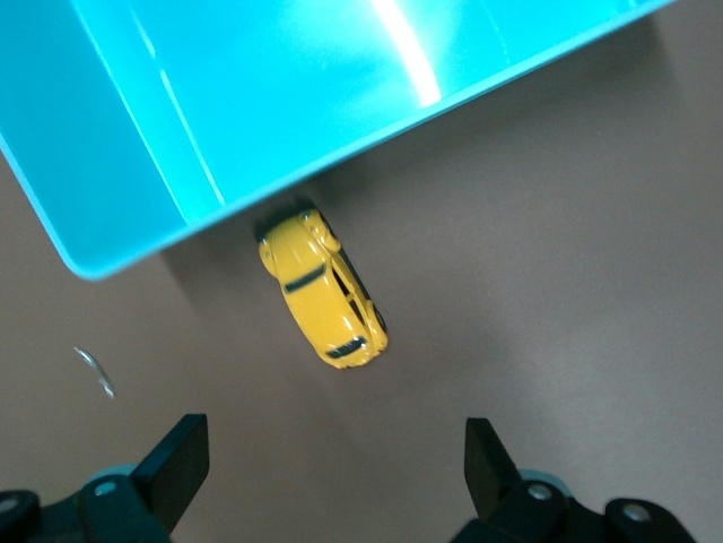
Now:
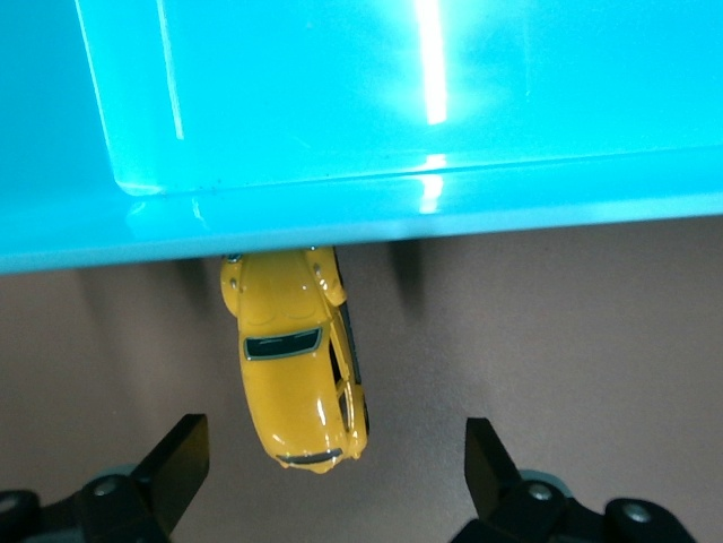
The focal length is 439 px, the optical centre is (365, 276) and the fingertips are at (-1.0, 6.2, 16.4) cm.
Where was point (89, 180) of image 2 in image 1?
[162, 211]
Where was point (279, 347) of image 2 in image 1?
[303, 282]
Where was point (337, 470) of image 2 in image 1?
[375, 364]
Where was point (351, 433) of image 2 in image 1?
[369, 328]
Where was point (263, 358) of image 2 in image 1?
[296, 290]
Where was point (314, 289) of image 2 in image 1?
[315, 242]
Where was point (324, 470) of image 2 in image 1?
[363, 361]
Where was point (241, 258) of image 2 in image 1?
[266, 236]
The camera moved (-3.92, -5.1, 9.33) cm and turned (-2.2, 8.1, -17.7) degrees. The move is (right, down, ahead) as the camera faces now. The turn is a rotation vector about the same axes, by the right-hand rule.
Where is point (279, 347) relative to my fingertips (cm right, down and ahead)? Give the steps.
In image 1: (303, 282)
Lens distortion: small
Without the rotation = (303, 282) rotated by (2.2, -8.1, 17.7) degrees = (243, 236)
Disparity in y = 236 - 347 = -111 px
Pixels from centre = 236 - 276 = -40 px
Depth = (focal length * move down - pixels from centre * move ahead) / disparity = (439 * (-5.1) - (-40) * 9.33) / (-111) = (-2238.9 - (-373.2)) / (-111) = -1865.7 / (-111) = 16.8 cm
Right of the camera = (x - centre x) * depth / focal length = (279 - 365) * 16.8 / 439 = -3.3 cm
Down from the camera = (y - centre y) * depth / focal length = (347 - 276) * 16.8 / 439 = 2.7 cm
From the fingertips = (right, down, depth) - fingertips = (-3.3, 2.7, 16.8) - (-1.0, 6.2, 16.4) = (-2.3, -3.5, 0.4) cm
Between the fingers? no
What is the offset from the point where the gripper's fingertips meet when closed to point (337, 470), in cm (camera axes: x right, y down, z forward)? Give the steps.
In image 1: (375, 364)
Lens distortion: small
Without the rotation = (375, 364) rotated by (2.2, -8.1, 17.7) degrees = (289, 337)
Disparity in y = 337 - 470 = -133 px
Pixels from centre = 337 - 276 = 61 px
Depth = (focal length * move down - pixels from centre * move ahead) / disparity = (439 * (-5.1) - 61 * 9.33) / (-133) = (-2238.9 - 569.13) / (-133) = -2808.03 / (-133) = 21.1 cm
Right of the camera = (x - centre x) * depth / focal length = (337 - 365) * 21.1 / 439 = -1.3 cm
Down from the camera = (y - centre y) * depth / focal length = (470 - 276) * 21.1 / 439 = 9.3 cm
From the fingertips = (right, down, depth) - fingertips = (-1.3, 9.3, 21.1) - (-1.0, 6.2, 16.4) = (-0.3, 3.1, 4.7) cm
Between the fingers? no
